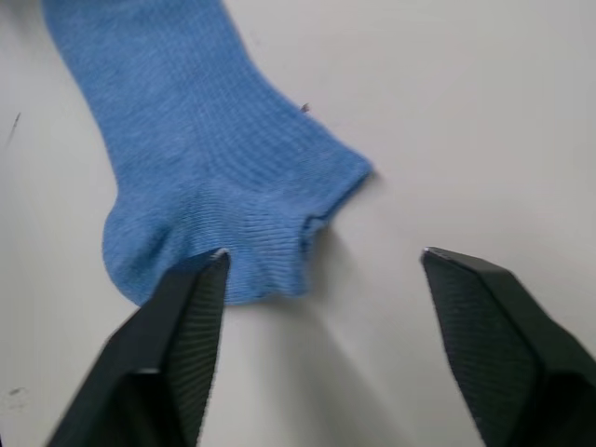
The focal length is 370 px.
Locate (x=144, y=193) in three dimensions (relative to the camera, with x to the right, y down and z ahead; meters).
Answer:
(-0.061, -0.013, 0.146)

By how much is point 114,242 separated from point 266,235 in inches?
2.32

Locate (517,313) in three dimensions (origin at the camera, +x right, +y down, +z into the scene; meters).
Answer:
(0.040, 0.016, 0.065)

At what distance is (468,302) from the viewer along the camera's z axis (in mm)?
76

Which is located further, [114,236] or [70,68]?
[70,68]

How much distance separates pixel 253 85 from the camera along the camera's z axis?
0.15 m

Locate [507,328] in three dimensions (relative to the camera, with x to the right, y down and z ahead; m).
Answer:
(0.038, 0.018, 0.064)

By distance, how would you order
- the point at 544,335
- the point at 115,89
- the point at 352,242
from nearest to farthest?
the point at 544,335, the point at 352,242, the point at 115,89

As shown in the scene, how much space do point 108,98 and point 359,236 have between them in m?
0.13

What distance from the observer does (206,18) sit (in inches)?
6.61

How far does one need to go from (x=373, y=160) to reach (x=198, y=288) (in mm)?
87

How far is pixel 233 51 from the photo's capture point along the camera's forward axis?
0.16m

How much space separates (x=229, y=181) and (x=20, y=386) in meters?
0.12

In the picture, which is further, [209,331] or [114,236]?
[114,236]

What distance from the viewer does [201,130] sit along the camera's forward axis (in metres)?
0.15

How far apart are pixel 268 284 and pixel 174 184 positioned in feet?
0.18

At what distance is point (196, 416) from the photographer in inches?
2.79

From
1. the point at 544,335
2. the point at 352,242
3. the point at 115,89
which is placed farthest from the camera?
the point at 115,89

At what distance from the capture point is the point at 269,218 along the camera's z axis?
0.13 metres

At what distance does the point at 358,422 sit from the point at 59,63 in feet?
0.72

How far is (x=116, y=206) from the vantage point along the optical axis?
14.8 cm

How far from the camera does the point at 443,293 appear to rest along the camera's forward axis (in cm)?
8.9

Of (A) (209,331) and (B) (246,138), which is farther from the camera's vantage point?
(B) (246,138)
